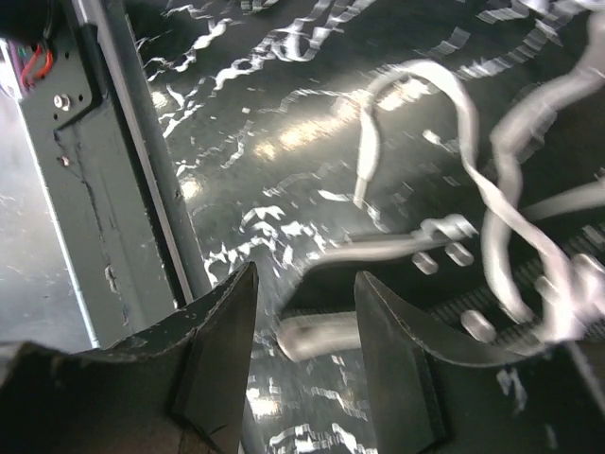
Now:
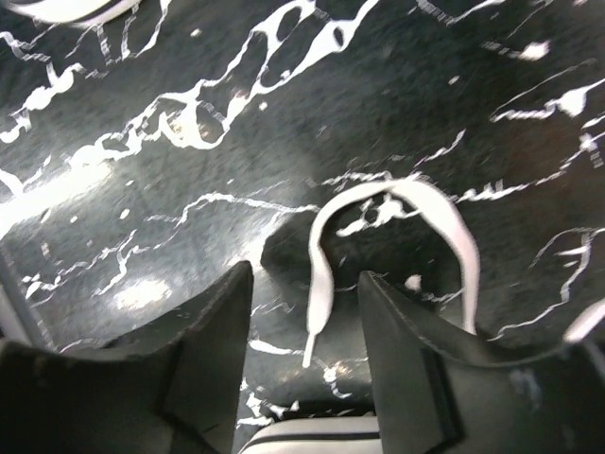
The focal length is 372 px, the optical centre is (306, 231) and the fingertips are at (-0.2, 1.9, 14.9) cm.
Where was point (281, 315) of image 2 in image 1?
[340, 168]
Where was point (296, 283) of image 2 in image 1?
[351, 144]
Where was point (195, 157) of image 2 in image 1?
[292, 67]
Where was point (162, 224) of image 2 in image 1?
[267, 114]
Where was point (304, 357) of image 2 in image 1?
[354, 197]
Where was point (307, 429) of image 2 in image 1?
[351, 250]
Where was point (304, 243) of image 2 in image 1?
[358, 116]
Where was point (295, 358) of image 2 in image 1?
[348, 200]
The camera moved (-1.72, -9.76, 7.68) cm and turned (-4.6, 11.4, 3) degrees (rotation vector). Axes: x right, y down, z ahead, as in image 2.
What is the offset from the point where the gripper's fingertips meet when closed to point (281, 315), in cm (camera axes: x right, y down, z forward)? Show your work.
Match in image 1: (340, 168)
Lens distortion: small
Without the rotation = (340, 168) rotated by (4.6, -11.4, -3) degrees = (261, 137)
Parallax in y = 137 - 315 = -178 px
Pixels from centre = 137 - 231 = -94 px
Depth = (focal length * move down - pixels from centre * move ahead) / parallax = (372 * (-9.76) - (-94) * 7.68) / (-178) = (-3630.72 - (-721.92)) / (-178) = -2908.8 / (-178) = 16.3 cm
Right of the camera = (x - centre x) * depth / focal length = (281 - 306) * 16.3 / 372 = -1.1 cm
Down from the camera = (y - centre y) * depth / focal length = (315 - 231) * 16.3 / 372 = 3.7 cm
From the fingertips = (right, down, depth) - fingertips = (-1.1, 3.7, 16.3) - (-0.2, 1.9, 14.9) = (-0.9, 1.8, 1.4) cm
If I closed now, would that point be between the fingertips? no
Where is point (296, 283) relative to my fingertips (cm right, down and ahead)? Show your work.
Match in image 1: (351, 144)
Lens distortion: small
Without the rotation = (351, 144) rotated by (4.6, -11.4, -3) degrees = (271, 112)
Parallax in y = 112 - 283 = -171 px
Pixels from centre = 112 - 231 = -119 px
Depth = (focal length * move down - pixels from centre * move ahead) / parallax = (372 * (-9.76) - (-119) * 7.68) / (-171) = (-3630.72 - (-913.92)) / (-171) = -2716.8 / (-171) = 15.9 cm
Right of the camera = (x - centre x) * depth / focal length = (296 - 306) * 15.9 / 372 = -0.4 cm
Down from the camera = (y - centre y) * depth / focal length = (283 - 231) * 15.9 / 372 = 2.2 cm
From the fingertips = (right, down, depth) - fingertips = (-0.4, 2.2, 15.9) - (-0.2, 1.9, 14.9) = (-0.2, 0.3, 1.0) cm
If I closed now, would that point be between the fingertips? yes
